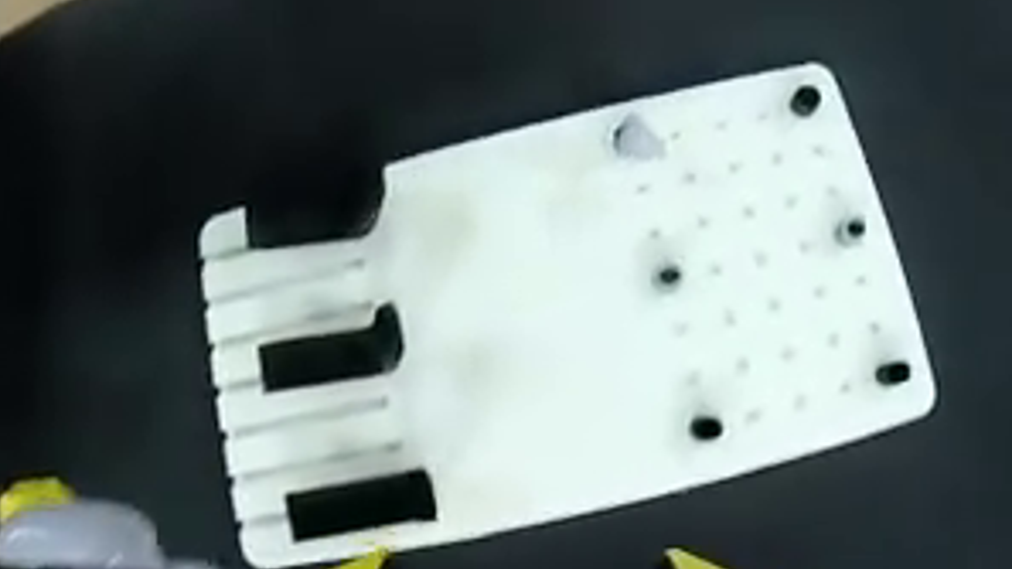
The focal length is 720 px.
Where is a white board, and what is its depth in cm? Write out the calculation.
Pixel: (611, 277)
Opposite edges: (505, 132), (599, 509)
Span in the image = √((599 - 505)² + (509 - 132)²) = 389 px
Physical span ≈ 16.0 cm
Distance = focal length · physical span / span in the image = 720 · 16.0 / 389 = 29.6 cm
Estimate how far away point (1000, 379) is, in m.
0.268
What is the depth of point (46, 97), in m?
0.345
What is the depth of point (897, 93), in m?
0.296
